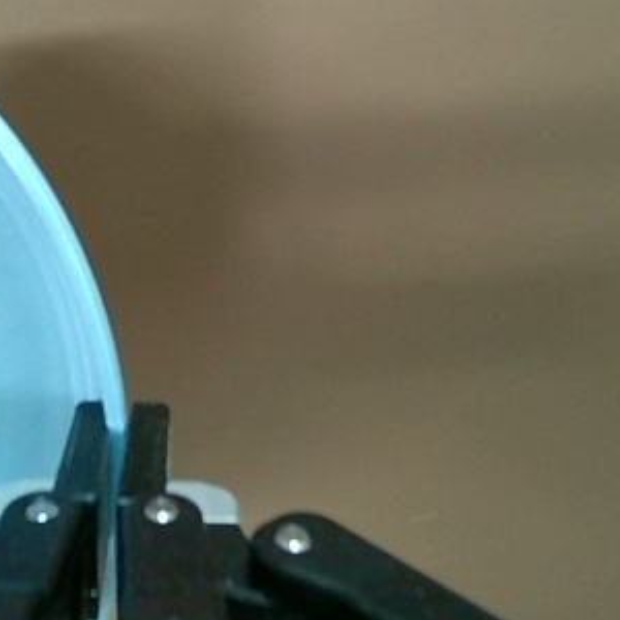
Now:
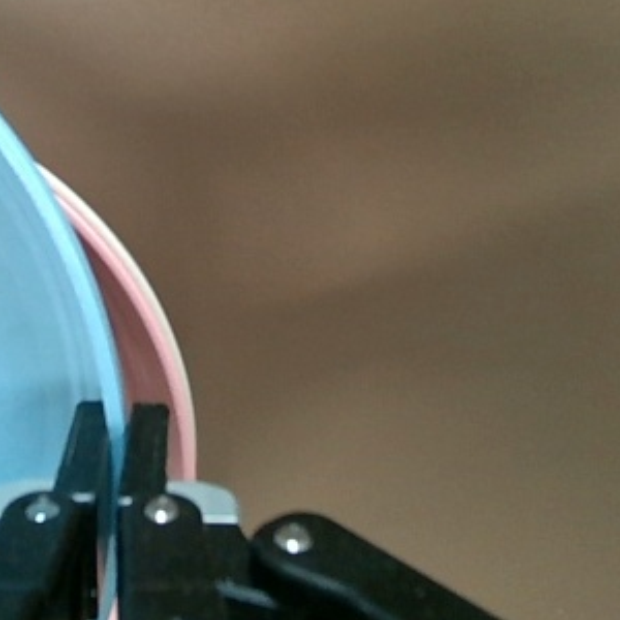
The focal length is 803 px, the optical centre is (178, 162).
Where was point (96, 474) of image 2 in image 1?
on the gripper
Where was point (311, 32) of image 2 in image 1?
hidden
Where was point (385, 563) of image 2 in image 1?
on the gripper
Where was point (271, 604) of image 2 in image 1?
on the gripper
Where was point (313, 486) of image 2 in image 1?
out of view
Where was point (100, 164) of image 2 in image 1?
out of view
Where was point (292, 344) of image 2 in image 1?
out of view
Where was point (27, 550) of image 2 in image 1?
on the gripper
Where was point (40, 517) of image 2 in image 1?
on the gripper
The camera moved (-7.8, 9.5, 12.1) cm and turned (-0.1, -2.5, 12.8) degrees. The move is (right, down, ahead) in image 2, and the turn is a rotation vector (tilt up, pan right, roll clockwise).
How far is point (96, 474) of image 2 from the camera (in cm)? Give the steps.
Same point in image 1: it moves with the camera, so can't triangulate
Depth by eye ≈ 13.2 cm
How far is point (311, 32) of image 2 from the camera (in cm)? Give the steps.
Same point in image 1: hidden, so can't triangulate
Depth by eye ≈ 21.5 cm
